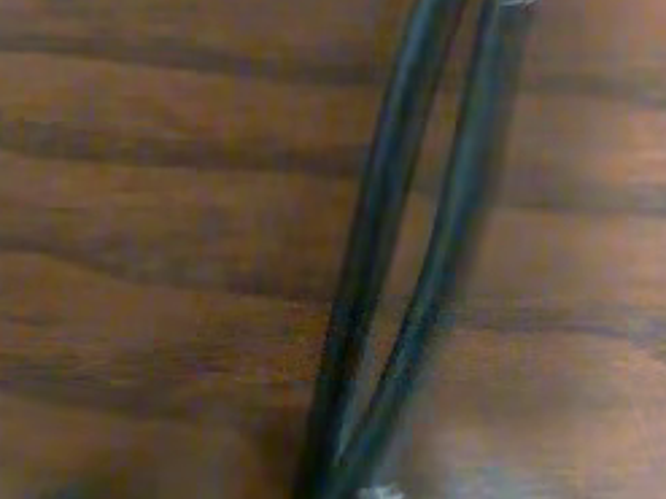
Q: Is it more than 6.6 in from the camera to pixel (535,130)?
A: No
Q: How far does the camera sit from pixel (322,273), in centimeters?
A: 9.6
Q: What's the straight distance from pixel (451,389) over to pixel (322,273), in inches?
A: 0.8
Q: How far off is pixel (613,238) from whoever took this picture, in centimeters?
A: 10.1
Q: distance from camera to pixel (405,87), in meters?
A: 0.095
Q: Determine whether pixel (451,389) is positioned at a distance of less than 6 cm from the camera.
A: No
